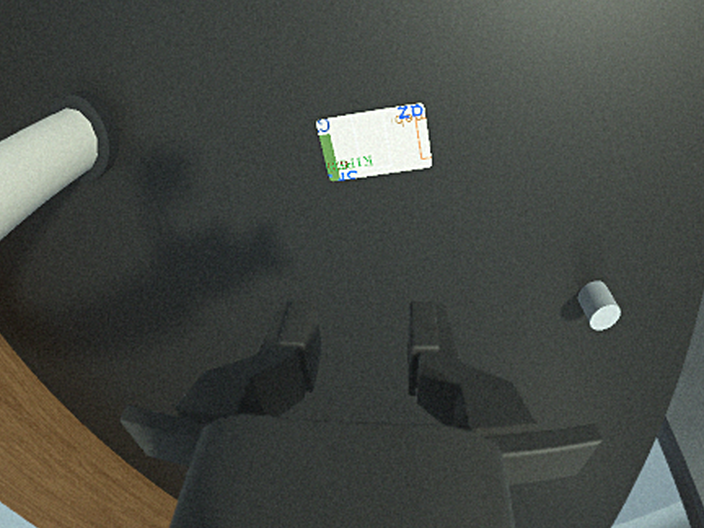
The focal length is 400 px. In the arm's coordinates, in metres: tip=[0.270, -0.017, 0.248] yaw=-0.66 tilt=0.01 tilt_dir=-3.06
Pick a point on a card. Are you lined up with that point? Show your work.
Card: pixel (375, 142)
Going straight down, the gripper lands at: (385, 132)
Offset right in the picture ≈ -0.009 m
Offset up in the picture ≈ -0.008 m
Picture right, in the arm's axes = (cos(yaw), sin(yaw)) = (cos(-0.66), sin(-0.66)) = (0.790, -0.613)
Picture up, in the arm's axes = (-sin(yaw), cos(yaw)) = (0.613, 0.790)
Move = offset right × picture right + offset up × picture up = -0.009 × (0.790, -0.613) + (-0.008) × (0.613, 0.790) = (-0.012, -0.001) m
Goal = tip + move = (0.270, -0.017) + (-0.012, -0.001) = (0.258, -0.018) m
Distance to move = √((-0.012)² + (-0.001)²) = 0.012 m
Lined up (within 0.02 m)? 0.012 < 0.02, so yes
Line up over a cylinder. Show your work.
Cylinder: pixel (598, 305)
Going straight down, the gripper lands at: (385, 132)
Offset right in the picture ≈ 0.210 m
Offset up in the picture ≈ -0.153 m
Picture right, in the arm's axes = (cos(yaw), sin(yaw)) = (cos(-0.66), sin(-0.66)) = (0.790, -0.613)
Picture up, in the arm's axes = (-sin(yaw), cos(yaw)) = (0.613, 0.790)
Move = offset right × picture right + offset up × picture up = 0.210 × (0.790, -0.613) + (-0.153) × (0.613, 0.790) = (0.072, -0.250) m
Goal = tip + move = (0.270, -0.017) + (0.072, -0.250) = (0.342, -0.267) m
Distance to move = √(0.072² + (-0.250)²) = 0.260 m
Already lined up (within 0.02 m)? 0.260 ≥ 0.02, so no
